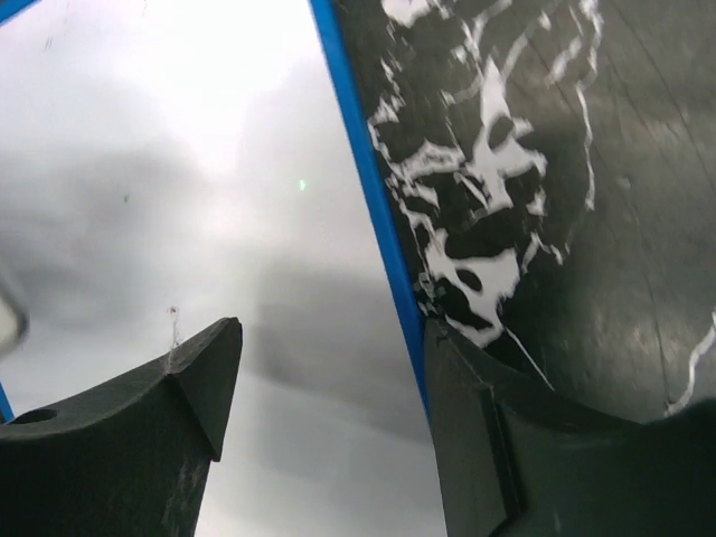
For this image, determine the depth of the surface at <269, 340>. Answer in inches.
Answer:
6.8
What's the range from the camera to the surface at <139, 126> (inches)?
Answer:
6.7
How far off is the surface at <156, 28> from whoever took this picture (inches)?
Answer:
6.3
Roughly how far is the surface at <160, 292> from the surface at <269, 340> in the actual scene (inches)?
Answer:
1.9
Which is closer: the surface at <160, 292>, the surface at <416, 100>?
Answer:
surface at <416, 100>
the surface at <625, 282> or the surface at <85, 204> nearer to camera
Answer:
surface at <625, 282>
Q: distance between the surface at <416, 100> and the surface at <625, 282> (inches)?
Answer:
3.0
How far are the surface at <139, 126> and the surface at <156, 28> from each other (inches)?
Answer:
1.3
